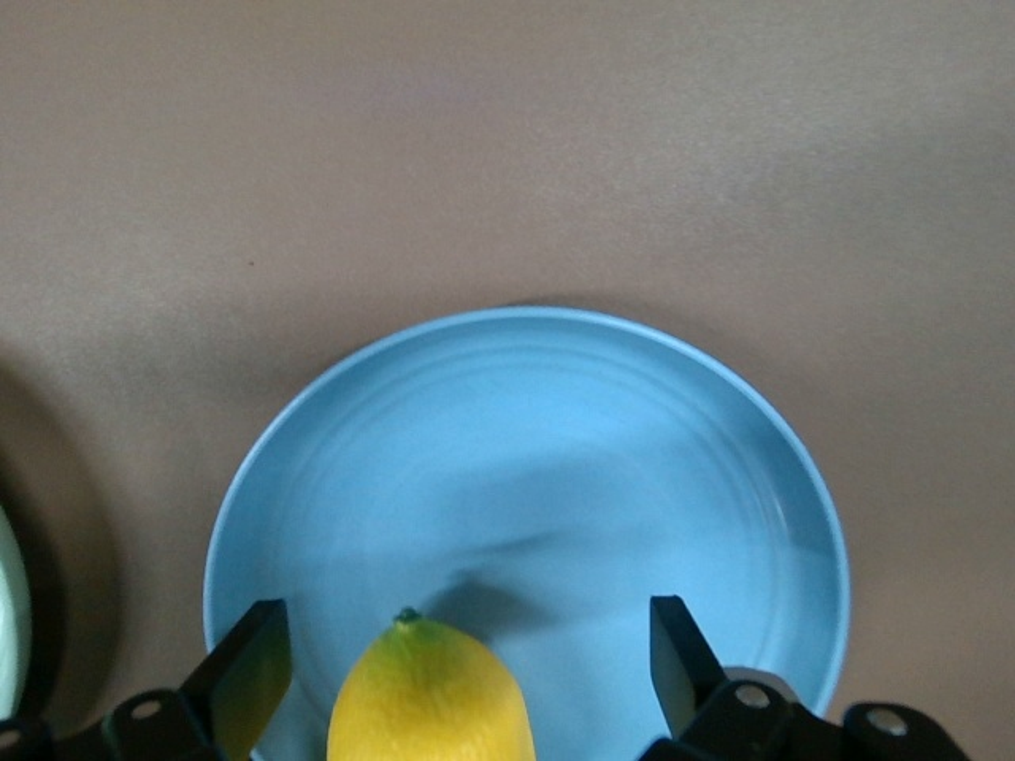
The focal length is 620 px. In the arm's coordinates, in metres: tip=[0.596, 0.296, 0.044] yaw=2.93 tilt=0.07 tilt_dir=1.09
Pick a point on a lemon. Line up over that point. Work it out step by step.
Lemon: pixel (430, 698)
Going straight down, the gripper lands at: (480, 540)
Offset right in the image: about -0.012 m
Offset up in the image: about -0.026 m
Image right, in the arm's axes = (cos(yaw), sin(yaw)) = (cos(2.93), sin(2.93)) = (-0.978, 0.210)
Image up, in the arm's axes = (-sin(yaw), cos(yaw)) = (-0.210, -0.978)
Move = offset right * image right + offset up * image up = -0.012 * (-0.978, 0.210) + (-0.026) * (-0.210, -0.978) = (0.017, 0.023) m
New position = tip + move = (0.596, 0.296) + (0.017, 0.023) = (0.613, 0.319) m
Length of the move = sqrt(0.017^2 + 0.023^2) = 0.029 m
Already lined up (within 0.02 m)? 0.029 >= 0.02, so no
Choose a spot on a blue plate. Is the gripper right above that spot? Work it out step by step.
Blue plate: pixel (635, 460)
Going straight down, the gripper lands at: (480, 540)
Offset right in the image: about 0.050 m
Offset up in the image: about 0.027 m
Image right, in the arm's axes = (cos(yaw), sin(yaw)) = (cos(2.93), sin(2.93)) = (-0.978, 0.210)
Image up, in the arm's axes = (-sin(yaw), cos(yaw)) = (-0.210, -0.978)
Move = offset right * image right + offset up * image up = 0.050 * (-0.978, 0.210) + 0.027 * (-0.210, -0.978) = (-0.055, -0.016) m
New position = tip + move = (0.596, 0.296) + (-0.055, -0.016) = (0.541, 0.280) m
Length of the move = sqrt((-0.055)^2 + (-0.016)^2) = 0.057 m
Lined up (within 0.02 m)? 0.057 >= 0.02, so no
